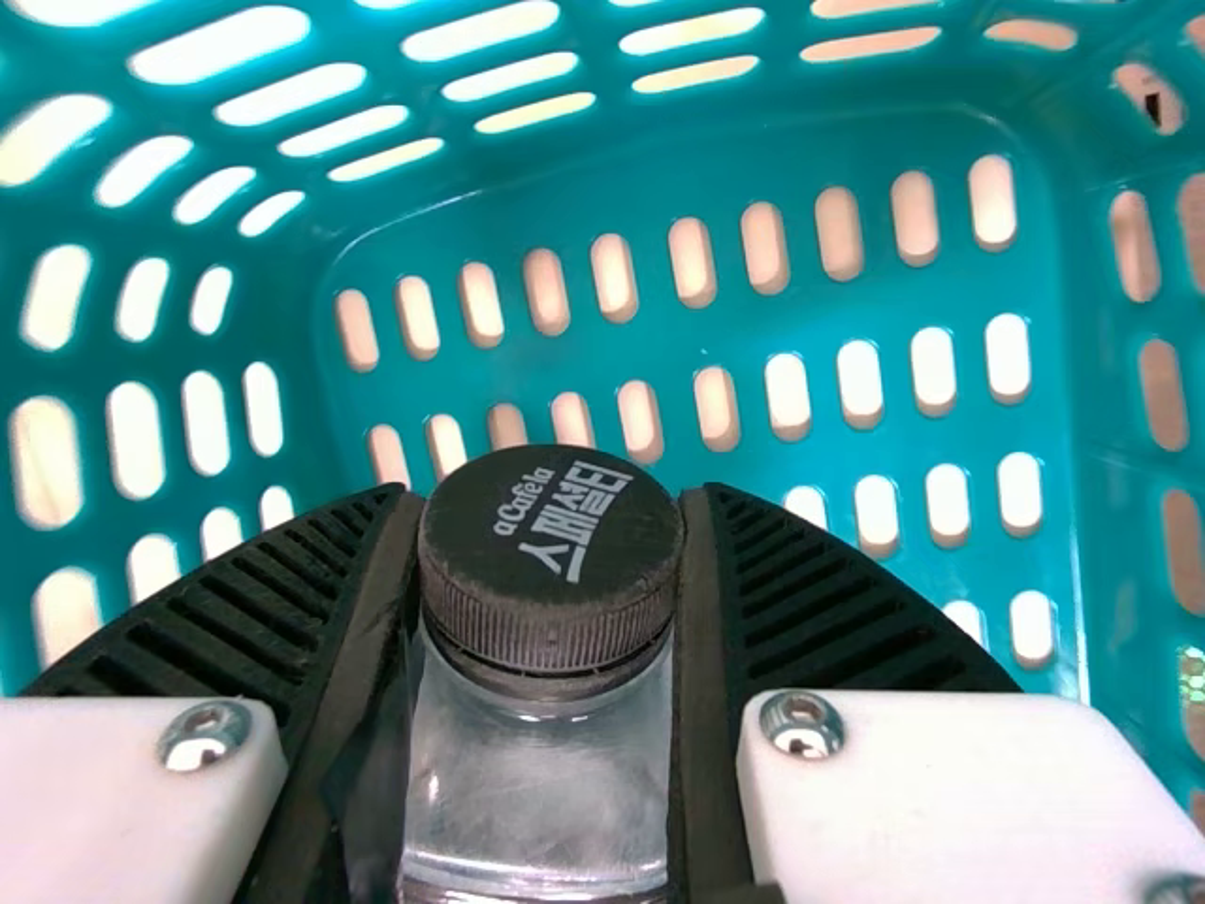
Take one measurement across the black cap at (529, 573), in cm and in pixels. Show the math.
Physical size ≈ 3.6 cm
Opposite edges: (420, 573), (674, 573)
Size in pixels = 674 - 420 = 254 px
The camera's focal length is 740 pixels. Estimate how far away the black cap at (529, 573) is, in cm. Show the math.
Distance from the camera = focal length × physical size / size in pixels = 740 × 3.6 / 254 = 10.5 cm
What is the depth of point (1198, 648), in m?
0.155
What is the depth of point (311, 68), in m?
0.117
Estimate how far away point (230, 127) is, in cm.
12.7
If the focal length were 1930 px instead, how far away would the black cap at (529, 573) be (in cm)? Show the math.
Distance from the camera = focal length × physical size / size in pixels = 1930 × 3.6 / 254 = 27.4 cm
